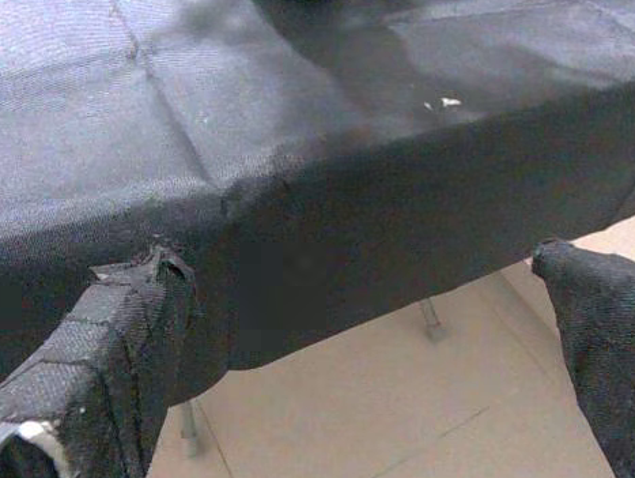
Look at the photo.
the point at <634, 179> range from camera = 30.5 cm
the point at <242, 210> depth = 17.8 cm
3D distance between the point at <634, 179> and the point at <269, 248> = 22.9 cm
further back: the point at <105, 0> or the point at <269, 248> = the point at <105, 0>
depth reading for the point at <127, 324> = 7.4 cm
far object the point at <608, 443> vs the point at <75, 55> = the point at <75, 55>
est. distance the point at <105, 0> to the point at <242, 210> = 12.0 cm
range the point at <608, 443> to the point at <75, 55> = 20.4 cm
